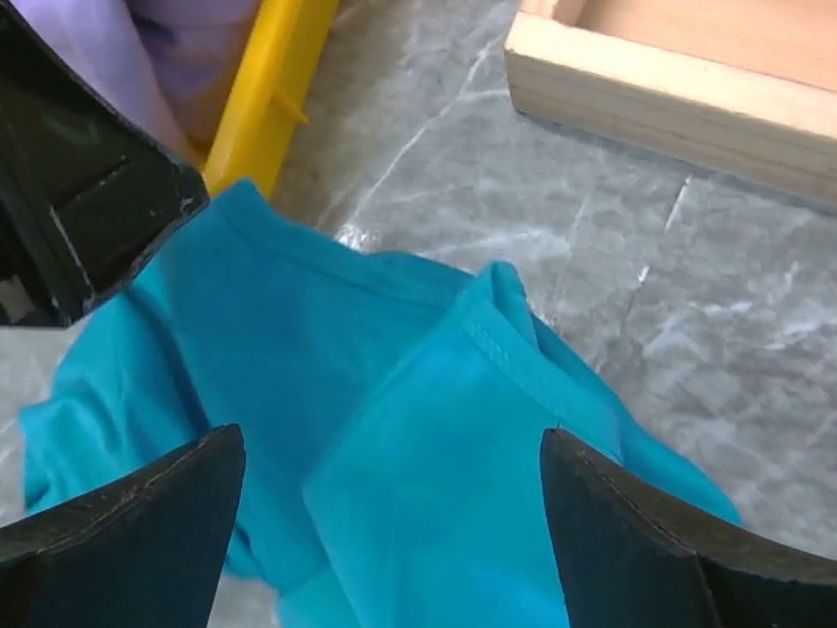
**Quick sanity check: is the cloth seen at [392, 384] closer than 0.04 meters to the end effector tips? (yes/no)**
no

